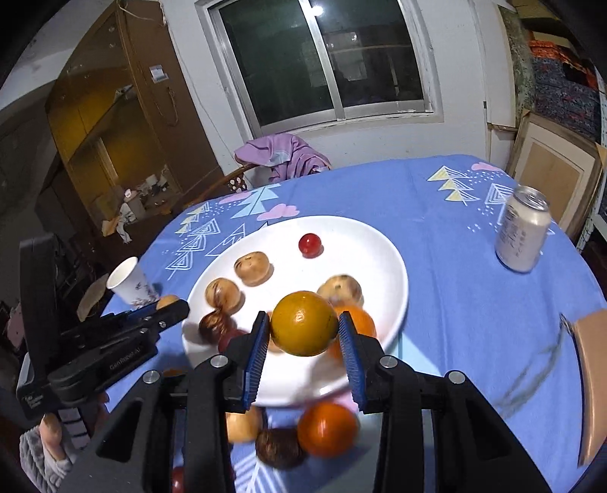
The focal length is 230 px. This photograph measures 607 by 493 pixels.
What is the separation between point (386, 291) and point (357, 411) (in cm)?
12.1

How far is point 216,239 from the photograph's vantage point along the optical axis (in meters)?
0.444

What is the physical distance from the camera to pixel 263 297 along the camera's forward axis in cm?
28.3

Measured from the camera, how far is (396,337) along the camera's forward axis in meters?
0.203

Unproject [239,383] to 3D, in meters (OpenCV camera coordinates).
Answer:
(-0.022, 0.042, 0.068)

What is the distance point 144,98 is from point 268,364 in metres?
1.257

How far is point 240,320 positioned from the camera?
0.263 m

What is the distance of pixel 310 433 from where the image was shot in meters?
0.127

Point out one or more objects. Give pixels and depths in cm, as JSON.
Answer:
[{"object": "yellow-orange fruit", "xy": [303, 328], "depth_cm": 11.3}, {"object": "white plate", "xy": [390, 265], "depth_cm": 23.6}]

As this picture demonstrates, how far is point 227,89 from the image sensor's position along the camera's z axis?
105.8 cm

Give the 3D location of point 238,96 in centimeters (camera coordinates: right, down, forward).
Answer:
(-40.9, -99.5, 114.2)

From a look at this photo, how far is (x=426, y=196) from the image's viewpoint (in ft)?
1.173

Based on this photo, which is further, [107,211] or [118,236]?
[107,211]

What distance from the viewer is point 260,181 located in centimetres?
136.3

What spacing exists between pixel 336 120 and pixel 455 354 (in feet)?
4.500

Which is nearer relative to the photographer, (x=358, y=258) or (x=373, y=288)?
(x=373, y=288)

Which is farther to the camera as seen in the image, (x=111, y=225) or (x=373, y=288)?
(x=111, y=225)

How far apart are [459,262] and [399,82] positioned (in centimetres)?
128.9
